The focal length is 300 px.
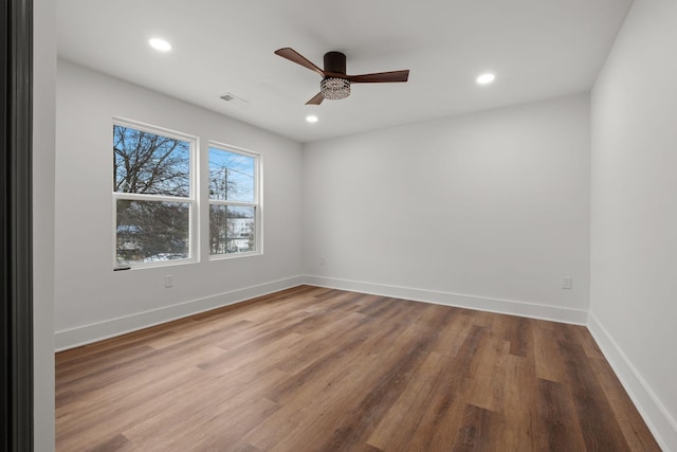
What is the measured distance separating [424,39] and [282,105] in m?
1.89

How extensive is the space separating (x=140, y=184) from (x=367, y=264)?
128 inches

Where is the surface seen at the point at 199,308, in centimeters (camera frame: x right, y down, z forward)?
(-174, 103, 374)

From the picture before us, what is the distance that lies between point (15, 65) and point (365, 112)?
358 centimetres

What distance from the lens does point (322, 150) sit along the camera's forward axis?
530cm

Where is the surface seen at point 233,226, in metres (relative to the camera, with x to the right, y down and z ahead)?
(-1.53, 0.00, 4.36)

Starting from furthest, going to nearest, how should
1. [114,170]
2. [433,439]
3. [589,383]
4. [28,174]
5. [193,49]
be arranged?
1. [114,170]
2. [193,49]
3. [589,383]
4. [433,439]
5. [28,174]

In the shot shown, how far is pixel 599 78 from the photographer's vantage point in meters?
2.92

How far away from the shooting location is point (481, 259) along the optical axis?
154 inches

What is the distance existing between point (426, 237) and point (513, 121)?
1.82 meters

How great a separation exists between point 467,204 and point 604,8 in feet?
7.61

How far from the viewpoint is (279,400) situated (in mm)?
1912

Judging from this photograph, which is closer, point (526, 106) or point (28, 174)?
point (28, 174)

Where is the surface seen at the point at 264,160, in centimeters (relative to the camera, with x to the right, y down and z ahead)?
(-116, -103, 471)

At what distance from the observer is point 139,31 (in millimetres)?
2279

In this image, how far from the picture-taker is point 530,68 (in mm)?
2826

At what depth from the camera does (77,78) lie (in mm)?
2752

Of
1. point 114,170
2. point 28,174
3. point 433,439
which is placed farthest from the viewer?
point 114,170

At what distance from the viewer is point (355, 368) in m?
2.33

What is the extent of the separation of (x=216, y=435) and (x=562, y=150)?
4219mm

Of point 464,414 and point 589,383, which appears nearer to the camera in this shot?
point 464,414

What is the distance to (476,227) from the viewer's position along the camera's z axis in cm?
396
